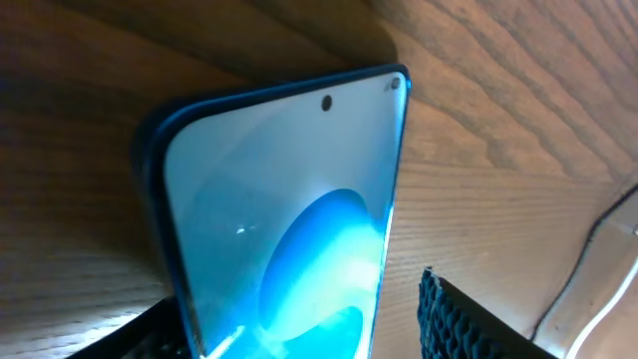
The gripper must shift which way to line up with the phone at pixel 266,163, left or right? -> left
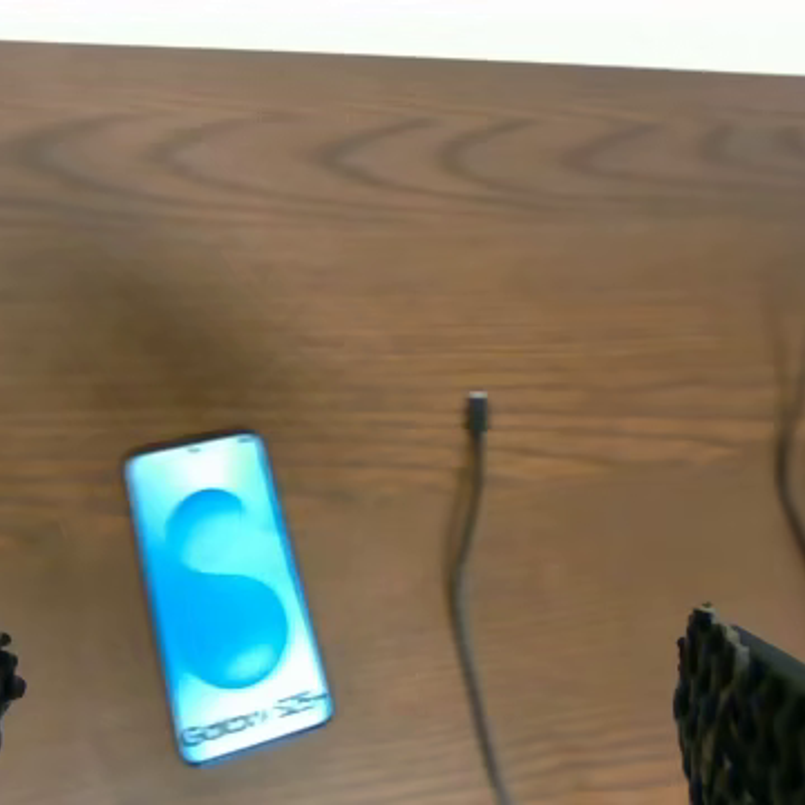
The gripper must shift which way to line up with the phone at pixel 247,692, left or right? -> left
